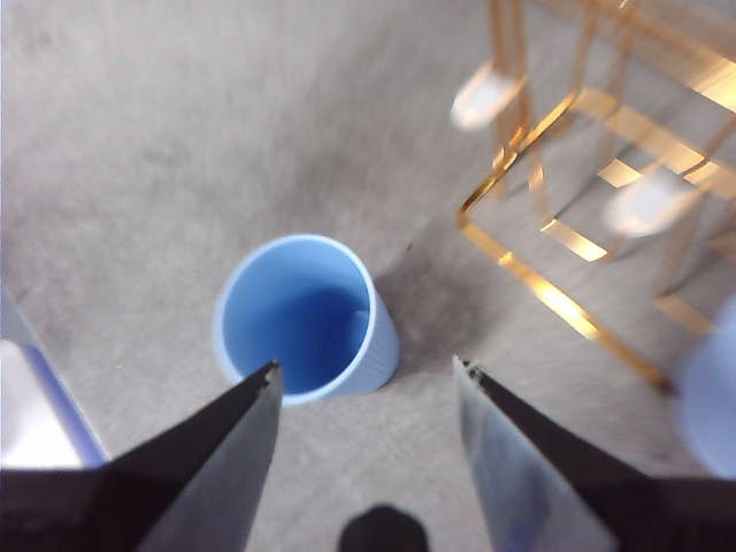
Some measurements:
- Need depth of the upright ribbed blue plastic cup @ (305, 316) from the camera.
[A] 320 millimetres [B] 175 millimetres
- A
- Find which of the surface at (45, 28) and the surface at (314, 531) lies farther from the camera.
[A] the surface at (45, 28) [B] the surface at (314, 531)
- A
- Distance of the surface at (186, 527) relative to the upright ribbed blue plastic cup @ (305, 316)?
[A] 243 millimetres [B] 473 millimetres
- A
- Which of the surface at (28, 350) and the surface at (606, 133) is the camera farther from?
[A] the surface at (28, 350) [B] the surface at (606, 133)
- A
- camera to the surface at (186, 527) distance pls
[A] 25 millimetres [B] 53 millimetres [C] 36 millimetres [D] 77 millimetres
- D
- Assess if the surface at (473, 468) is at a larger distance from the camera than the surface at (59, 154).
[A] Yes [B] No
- B
